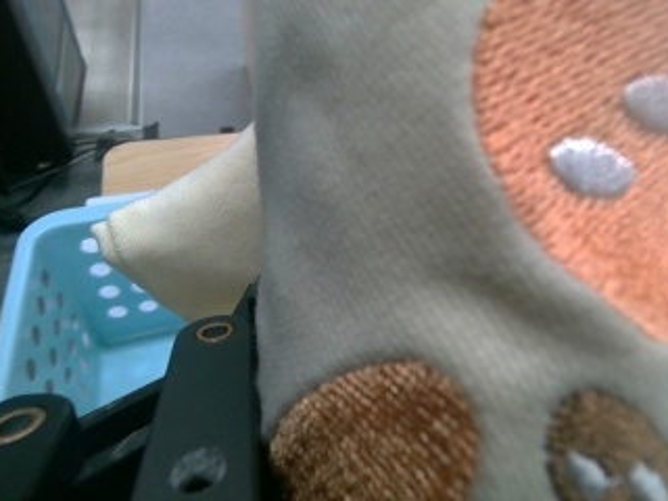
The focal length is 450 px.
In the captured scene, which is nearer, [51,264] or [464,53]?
[464,53]

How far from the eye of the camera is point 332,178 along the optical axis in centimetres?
6.3

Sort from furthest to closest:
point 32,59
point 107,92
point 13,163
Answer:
point 107,92
point 13,163
point 32,59

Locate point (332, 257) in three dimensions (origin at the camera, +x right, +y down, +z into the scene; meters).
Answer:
(0.000, 0.001, 0.064)

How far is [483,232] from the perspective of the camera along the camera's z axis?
0.176 feet

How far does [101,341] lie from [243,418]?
0.222 m

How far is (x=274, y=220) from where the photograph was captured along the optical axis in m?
0.075

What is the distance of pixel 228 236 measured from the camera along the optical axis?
0.135m

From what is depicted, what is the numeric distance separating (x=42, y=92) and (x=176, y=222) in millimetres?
1331

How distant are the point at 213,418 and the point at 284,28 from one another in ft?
0.188

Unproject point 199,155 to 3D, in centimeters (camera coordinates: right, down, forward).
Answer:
(-12.3, -8.8, 42.9)

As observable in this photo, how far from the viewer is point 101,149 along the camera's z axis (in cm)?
153.0

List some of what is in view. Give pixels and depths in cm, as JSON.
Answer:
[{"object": "fabric", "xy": [514, 251], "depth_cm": 5.2}]

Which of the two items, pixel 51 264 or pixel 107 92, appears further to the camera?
pixel 107 92

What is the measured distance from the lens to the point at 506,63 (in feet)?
0.174

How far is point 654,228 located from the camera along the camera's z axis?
0.053 m

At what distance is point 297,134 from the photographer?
2.65 inches

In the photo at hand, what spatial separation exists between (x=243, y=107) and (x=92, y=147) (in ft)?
1.827
